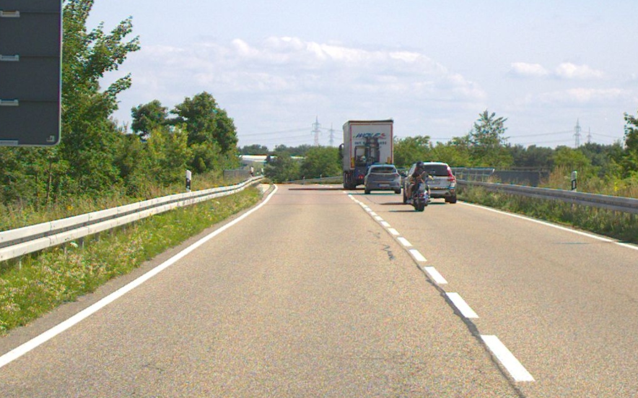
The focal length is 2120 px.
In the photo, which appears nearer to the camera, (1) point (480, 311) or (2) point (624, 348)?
(2) point (624, 348)

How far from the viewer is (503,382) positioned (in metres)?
14.8

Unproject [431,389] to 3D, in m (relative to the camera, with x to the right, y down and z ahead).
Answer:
(0.75, 1.27, 14.26)

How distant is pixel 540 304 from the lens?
73.9 feet

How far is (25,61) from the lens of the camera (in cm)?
3195

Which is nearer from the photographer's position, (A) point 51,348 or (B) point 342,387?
(B) point 342,387

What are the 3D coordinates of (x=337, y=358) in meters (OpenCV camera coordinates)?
(0.15, 1.24, 16.56)

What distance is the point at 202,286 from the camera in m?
25.7

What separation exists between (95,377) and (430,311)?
7105 mm

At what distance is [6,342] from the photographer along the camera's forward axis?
688 inches

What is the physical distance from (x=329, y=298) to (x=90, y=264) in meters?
2.86

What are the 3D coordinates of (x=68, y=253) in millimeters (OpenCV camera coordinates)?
(-3054, 661, 25815)

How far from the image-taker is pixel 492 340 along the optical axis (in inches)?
718

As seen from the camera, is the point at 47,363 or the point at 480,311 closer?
the point at 47,363

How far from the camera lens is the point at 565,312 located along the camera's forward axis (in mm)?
21538

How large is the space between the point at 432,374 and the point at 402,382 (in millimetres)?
696

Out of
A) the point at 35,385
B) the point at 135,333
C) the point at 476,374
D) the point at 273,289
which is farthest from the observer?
the point at 273,289

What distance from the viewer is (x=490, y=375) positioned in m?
15.3

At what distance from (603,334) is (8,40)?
15236 millimetres

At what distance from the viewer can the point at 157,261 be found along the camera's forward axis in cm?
3018

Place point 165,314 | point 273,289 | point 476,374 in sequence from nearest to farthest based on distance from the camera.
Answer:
1. point 476,374
2. point 165,314
3. point 273,289

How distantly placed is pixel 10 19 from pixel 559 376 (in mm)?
18296

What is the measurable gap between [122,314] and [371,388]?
22.9 feet
